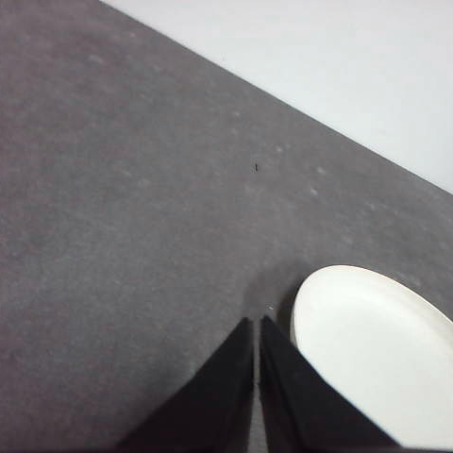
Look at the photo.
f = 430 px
* **wrist frame vert delta from the tool axis to the white plate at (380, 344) (mm; use signs: + is up):** -138
* **the white plate forward offset from fingertips along the tool axis (mm):** 185
* **the white plate offset left or right of the jaws (mm; positive means right):** +98
